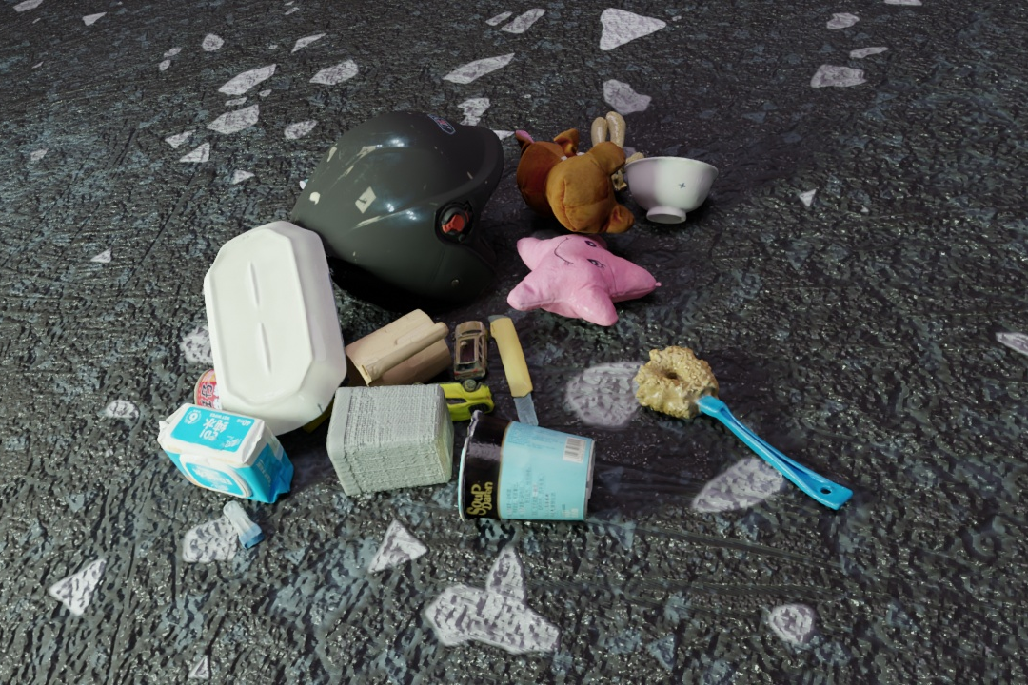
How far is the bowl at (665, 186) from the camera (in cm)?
112.4
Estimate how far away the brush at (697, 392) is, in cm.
87.1
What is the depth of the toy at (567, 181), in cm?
112.3
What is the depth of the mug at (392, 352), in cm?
98.7
